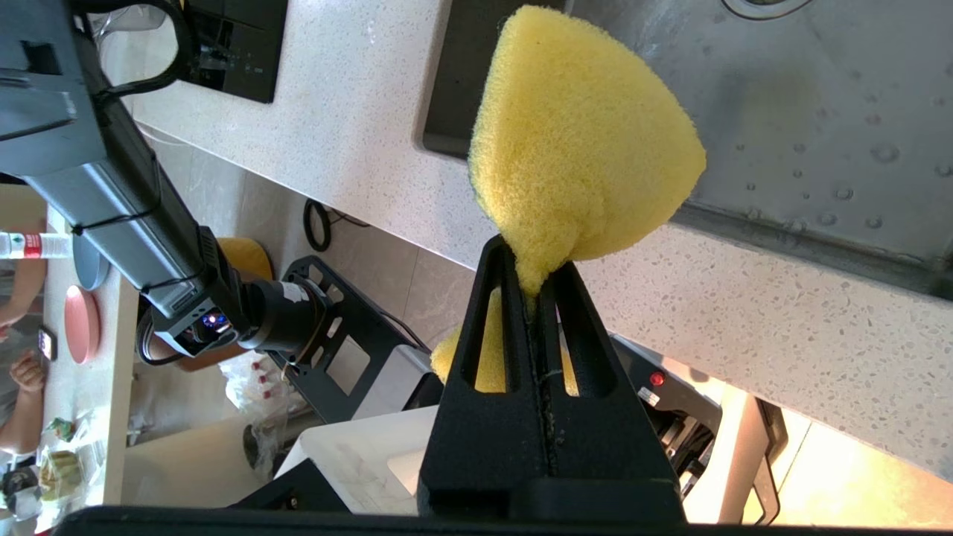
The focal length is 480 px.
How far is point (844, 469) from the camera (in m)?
1.01
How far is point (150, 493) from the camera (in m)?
1.66
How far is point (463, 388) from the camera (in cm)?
9.0
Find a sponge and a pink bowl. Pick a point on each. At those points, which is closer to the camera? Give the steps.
Sponge: at (587, 151), depth ≈ 10.1 cm
Pink bowl: at (80, 317), depth ≈ 116.3 cm
Depths: 10.1 < 116.3
Answer: sponge
